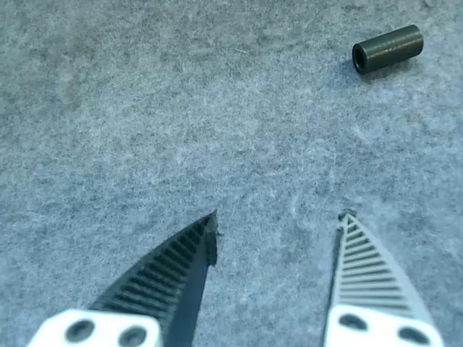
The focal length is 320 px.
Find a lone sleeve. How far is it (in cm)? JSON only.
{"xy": [387, 48], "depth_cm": 18.4}
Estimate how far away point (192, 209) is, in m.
0.19
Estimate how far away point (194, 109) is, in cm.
20.4
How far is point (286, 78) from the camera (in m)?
0.20
